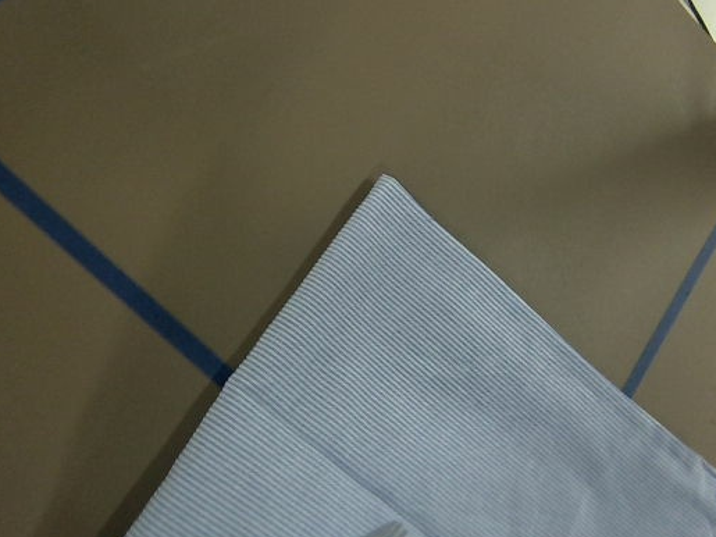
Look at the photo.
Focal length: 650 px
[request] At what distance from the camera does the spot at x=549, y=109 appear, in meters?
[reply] Roughly 0.402 meters
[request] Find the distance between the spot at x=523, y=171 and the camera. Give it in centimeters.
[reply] Roughly 39.0 centimeters
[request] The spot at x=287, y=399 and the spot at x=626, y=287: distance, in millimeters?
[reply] Roughly 236 millimeters
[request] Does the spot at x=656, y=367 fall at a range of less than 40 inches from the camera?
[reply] Yes
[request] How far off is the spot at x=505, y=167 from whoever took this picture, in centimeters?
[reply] Roughly 38.5 centimeters
